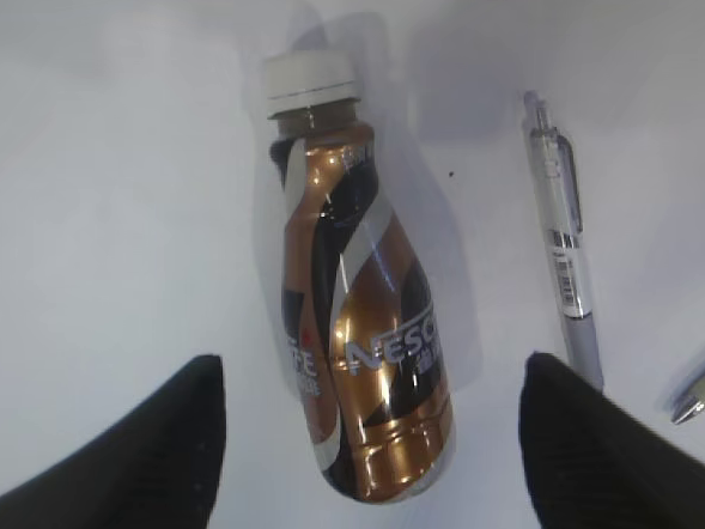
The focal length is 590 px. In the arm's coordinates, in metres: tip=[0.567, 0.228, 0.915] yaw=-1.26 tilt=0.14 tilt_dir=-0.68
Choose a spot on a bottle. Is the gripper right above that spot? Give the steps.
Bottle: pixel (358, 314)
Where the gripper would land: (342, 268)
Offset right in the image ≈ 0.005 m
Offset up in the image ≈ -0.015 m
Image right, in the arm's axes = (cos(yaw), sin(yaw)) = (cos(-1.26), sin(-1.26)) = (0.306, -0.952)
Image up, in the arm's axes = (-sin(yaw), cos(yaw)) = (0.952, 0.306)
Move = offset right × image right + offset up × image up = 0.005 × (0.306, -0.952) + (-0.015) × (0.952, 0.306) = (-0.013, -0.009) m
New position = tip + move = (0.567, 0.228) + (-0.013, -0.009) = (0.554, 0.219) m
Length of the move = √((-0.013)² + (-0.009)²) = 0.016 m
Lined up (within 0.02 m)? 0.016 < 0.02, so yes
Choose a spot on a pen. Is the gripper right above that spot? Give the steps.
Pen: pixel (552, 164)
Where the gripper would land: (342, 268)
Offset right in the image ≈ 0.088 m
Offset up in the image ≈ 0.026 m
Image right, in the arm's axes = (cos(yaw), sin(yaw)) = (cos(-1.26), sin(-1.26)) = (0.306, -0.952)
Image up, in the arm's axes = (-sin(yaw), cos(yaw)) = (0.952, 0.306)
Move = offset right × image right + offset up × image up = 0.088 × (0.306, -0.952) + 0.026 × (0.952, 0.306) = (0.052, -0.076) m
New position = tip + move = (0.567, 0.228) + (0.052, -0.076) = (0.619, 0.152) m
Length of the move = √(0.052² + (-0.076)²) = 0.092 m
Lined up (within 0.02 m)? 0.092 ≥ 0.02, so no
